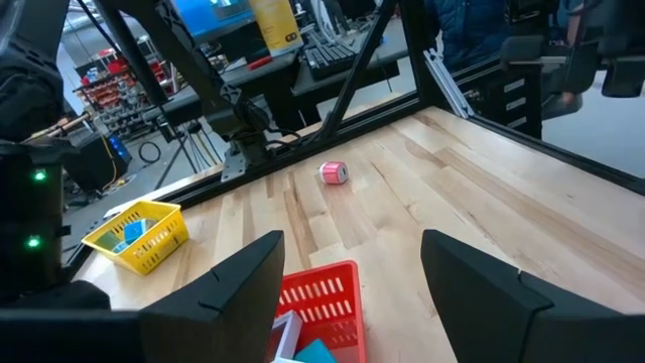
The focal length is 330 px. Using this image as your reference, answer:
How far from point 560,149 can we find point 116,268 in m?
0.669

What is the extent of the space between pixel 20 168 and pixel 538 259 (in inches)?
17.59

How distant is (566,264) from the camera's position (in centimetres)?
26.9

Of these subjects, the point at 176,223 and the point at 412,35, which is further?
the point at 412,35

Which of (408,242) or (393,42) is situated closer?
(408,242)

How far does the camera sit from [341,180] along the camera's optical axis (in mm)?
505

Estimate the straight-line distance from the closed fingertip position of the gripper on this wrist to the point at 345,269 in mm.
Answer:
176

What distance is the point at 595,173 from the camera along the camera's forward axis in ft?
1.136

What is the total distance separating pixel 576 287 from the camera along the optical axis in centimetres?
25.0

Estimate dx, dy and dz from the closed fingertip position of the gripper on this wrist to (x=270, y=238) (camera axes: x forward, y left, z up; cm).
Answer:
(-1.4, 2.6, 0.3)

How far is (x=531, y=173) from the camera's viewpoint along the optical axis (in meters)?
0.380

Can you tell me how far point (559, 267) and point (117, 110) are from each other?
5.656 m

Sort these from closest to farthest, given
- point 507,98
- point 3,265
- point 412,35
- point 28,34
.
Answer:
point 3,265, point 28,34, point 412,35, point 507,98

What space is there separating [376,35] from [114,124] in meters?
5.292

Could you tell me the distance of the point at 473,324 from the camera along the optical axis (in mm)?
76

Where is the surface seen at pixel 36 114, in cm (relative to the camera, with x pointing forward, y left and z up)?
(27.4, 24.5, 5.9)

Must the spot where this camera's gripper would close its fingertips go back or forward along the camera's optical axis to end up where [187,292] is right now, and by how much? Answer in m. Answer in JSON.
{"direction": "back", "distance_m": 0.046}

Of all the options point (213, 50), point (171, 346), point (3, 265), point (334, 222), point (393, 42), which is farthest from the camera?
point (213, 50)

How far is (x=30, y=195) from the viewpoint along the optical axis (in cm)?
27.4

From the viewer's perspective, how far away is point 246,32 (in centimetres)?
105.7

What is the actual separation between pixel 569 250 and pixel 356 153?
0.362 metres

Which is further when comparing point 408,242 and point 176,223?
point 176,223

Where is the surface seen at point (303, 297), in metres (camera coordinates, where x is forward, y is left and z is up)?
(0.292, 0.019, -0.102)

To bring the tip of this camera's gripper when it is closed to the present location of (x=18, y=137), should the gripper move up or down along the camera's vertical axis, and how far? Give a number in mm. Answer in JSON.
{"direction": "up", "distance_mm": 57}

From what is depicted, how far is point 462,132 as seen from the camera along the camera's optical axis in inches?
20.41

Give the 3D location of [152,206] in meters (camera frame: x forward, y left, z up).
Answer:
(0.559, 0.298, -0.037)

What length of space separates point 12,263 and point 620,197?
549 millimetres
